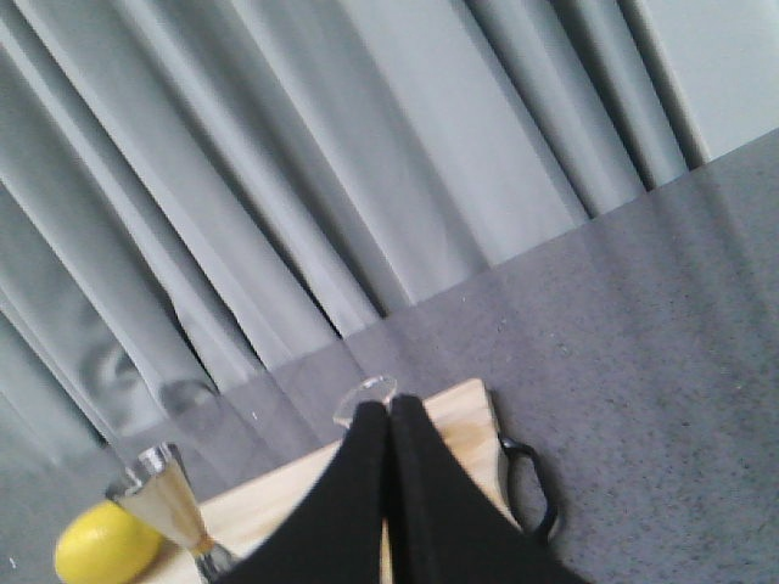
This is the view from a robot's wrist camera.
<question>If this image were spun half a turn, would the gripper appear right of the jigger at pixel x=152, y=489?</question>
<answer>no</answer>
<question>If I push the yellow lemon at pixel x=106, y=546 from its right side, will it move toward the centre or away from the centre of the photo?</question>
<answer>away from the centre</answer>
